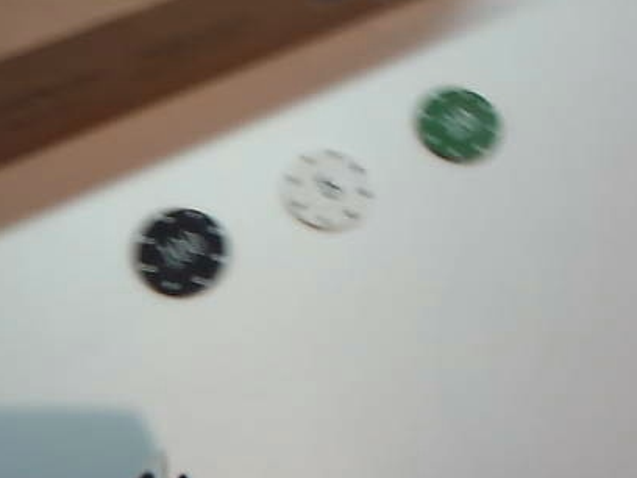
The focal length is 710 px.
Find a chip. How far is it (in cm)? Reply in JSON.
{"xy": [458, 125], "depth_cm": 32.7}
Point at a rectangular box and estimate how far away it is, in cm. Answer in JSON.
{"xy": [186, 17], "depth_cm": 27.6}
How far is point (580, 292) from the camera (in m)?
0.299
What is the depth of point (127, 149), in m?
0.311
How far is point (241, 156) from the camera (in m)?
0.313
